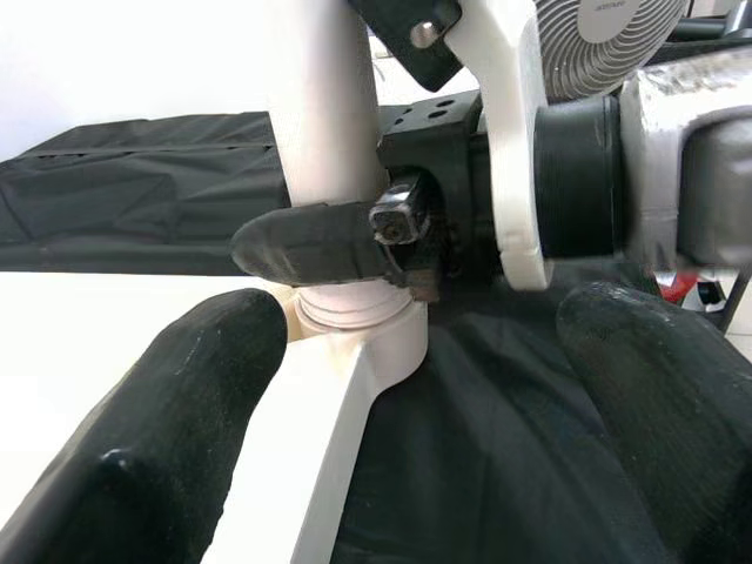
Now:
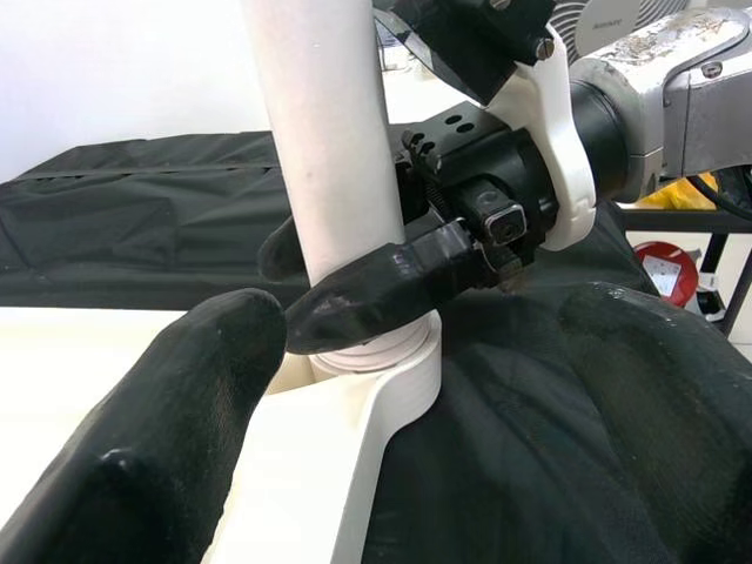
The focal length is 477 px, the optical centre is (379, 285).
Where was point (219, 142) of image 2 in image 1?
[220, 122]
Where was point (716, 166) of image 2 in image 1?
moved
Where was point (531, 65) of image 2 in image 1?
moved
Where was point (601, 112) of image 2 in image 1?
moved
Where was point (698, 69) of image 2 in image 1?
moved
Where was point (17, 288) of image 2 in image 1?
[19, 259]
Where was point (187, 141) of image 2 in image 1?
[188, 121]
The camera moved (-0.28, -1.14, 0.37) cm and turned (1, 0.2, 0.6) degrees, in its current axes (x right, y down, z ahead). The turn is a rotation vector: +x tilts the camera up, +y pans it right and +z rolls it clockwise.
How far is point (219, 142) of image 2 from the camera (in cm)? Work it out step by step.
Same point in image 1: (220, 122)
Lens distortion: small
Corrected for the turn = (220, 122) rotated by (-1, -0.2, -0.6) degrees = (217, 133)
Shift in y = 133 - 142 = -9 px, too small to triangulate
Depth by eye ≈ 53.4 cm
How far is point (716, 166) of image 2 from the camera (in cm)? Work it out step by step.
Same point in image 1: it moved, so can't triangulate
Depth by eye ≈ 16.9 cm
